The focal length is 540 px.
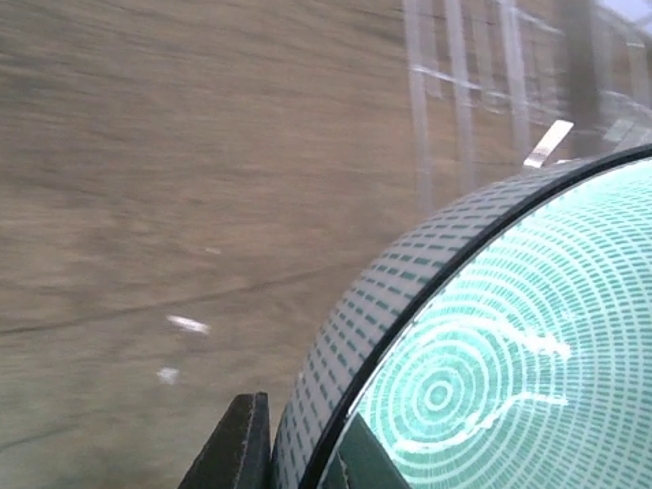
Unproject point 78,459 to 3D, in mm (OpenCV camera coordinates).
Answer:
(-78, 68, 165)

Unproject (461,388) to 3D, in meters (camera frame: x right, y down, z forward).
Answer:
(0.033, 0.035, 0.133)

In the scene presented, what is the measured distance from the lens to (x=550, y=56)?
441 millimetres

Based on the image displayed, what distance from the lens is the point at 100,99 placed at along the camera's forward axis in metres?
0.17

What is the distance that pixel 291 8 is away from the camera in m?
0.24

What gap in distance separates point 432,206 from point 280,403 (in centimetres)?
14.8

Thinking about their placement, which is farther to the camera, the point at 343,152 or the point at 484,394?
the point at 343,152

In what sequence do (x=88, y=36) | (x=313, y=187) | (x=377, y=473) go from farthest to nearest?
(x=313, y=187)
(x=88, y=36)
(x=377, y=473)

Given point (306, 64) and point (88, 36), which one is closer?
point (88, 36)

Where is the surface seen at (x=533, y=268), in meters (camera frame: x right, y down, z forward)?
(0.045, 0.005, 0.119)

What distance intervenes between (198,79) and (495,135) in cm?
23.6

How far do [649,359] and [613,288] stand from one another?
0.02 meters

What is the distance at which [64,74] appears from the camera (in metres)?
0.17

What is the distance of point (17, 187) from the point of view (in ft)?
0.51

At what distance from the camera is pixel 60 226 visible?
6.42 inches

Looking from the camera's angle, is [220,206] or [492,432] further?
[220,206]

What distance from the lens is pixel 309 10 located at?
248mm

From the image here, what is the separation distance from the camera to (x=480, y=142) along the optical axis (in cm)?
35.7

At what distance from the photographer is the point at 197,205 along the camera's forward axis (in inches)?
7.87

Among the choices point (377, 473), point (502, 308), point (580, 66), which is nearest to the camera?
point (377, 473)

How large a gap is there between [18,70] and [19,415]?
0.342 feet

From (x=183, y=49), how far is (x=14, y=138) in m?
0.07
